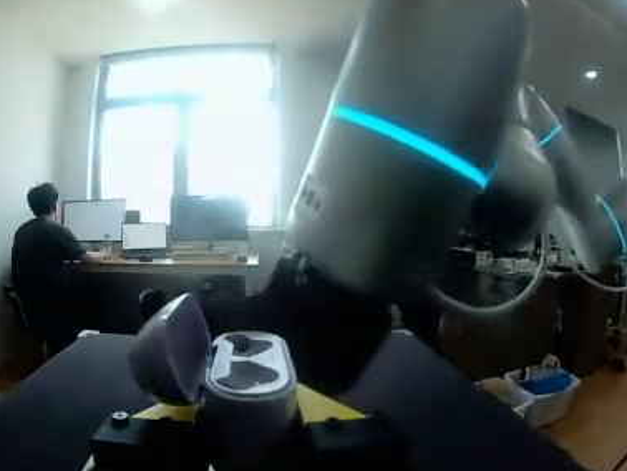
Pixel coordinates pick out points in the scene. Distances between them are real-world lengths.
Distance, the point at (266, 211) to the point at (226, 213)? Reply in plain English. Taking depth into account, the point at (266, 211) and the point at (226, 213) are 0.451 m apart.
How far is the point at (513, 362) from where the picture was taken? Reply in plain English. The point at (513, 362) sits 1.465 m from the camera.
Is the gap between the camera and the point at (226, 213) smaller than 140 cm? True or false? False
